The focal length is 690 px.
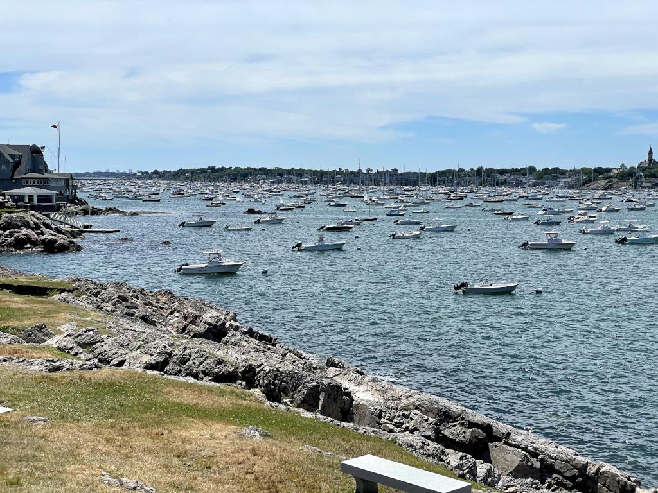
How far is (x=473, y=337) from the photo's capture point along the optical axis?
1914 inches

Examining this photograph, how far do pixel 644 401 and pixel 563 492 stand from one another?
13.5 metres

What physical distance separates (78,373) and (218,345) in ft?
38.5

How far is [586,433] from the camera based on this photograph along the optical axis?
1202 inches

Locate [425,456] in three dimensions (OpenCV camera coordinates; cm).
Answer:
(313, 683, 2250)

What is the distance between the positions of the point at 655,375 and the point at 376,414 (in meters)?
20.1

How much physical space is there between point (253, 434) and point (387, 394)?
13484 mm

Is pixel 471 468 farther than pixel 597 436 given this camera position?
No

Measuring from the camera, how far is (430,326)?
170ft

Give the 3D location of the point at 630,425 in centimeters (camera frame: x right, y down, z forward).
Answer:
(1374, 817, 3153)

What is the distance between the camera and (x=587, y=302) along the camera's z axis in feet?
202

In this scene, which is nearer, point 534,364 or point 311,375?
point 311,375

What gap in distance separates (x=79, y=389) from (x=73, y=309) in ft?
56.7

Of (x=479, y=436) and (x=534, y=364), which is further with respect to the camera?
(x=534, y=364)

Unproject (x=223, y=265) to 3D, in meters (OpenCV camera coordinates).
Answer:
(-12.08, 2.17, 79.00)

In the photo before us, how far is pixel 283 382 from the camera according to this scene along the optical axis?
85.7 ft

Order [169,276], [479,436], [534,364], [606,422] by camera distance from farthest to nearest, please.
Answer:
[169,276], [534,364], [606,422], [479,436]

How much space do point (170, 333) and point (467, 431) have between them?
20.0m

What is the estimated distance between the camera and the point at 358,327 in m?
51.2

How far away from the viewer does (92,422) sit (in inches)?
715

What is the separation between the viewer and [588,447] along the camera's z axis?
2909cm

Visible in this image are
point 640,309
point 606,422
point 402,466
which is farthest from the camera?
point 640,309

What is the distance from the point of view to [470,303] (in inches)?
2447
